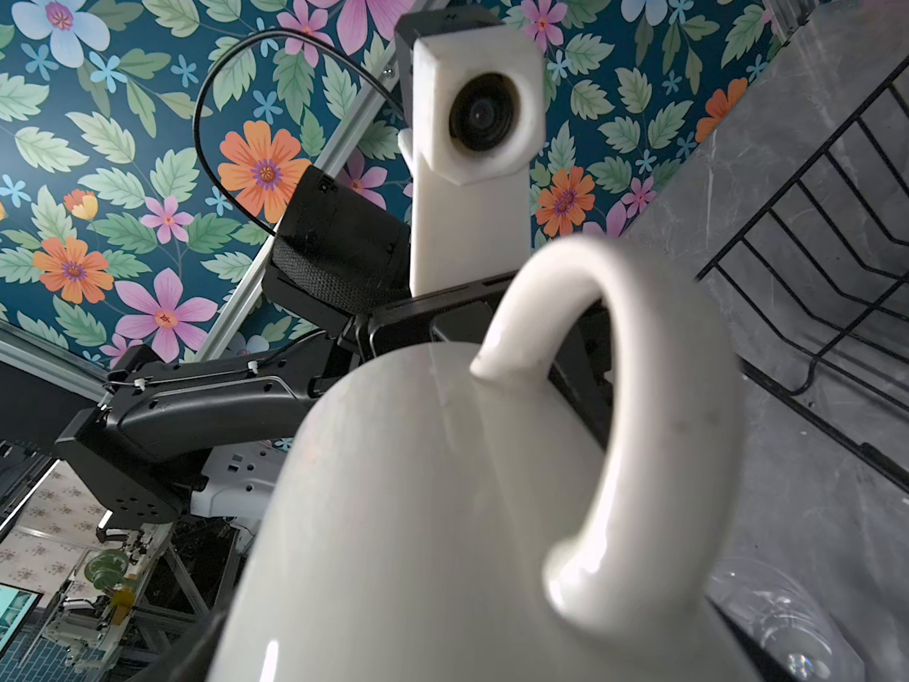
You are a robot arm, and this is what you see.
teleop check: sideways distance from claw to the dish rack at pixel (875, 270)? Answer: I need to move sideways to line up with the dish rack, and the move is 34.4 cm right.
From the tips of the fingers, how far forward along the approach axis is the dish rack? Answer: To be level with the dish rack, the gripper must still advance 27.3 cm.
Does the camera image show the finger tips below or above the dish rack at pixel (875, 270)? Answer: The finger tips appear below the dish rack at pixel (875, 270) in the camera image.
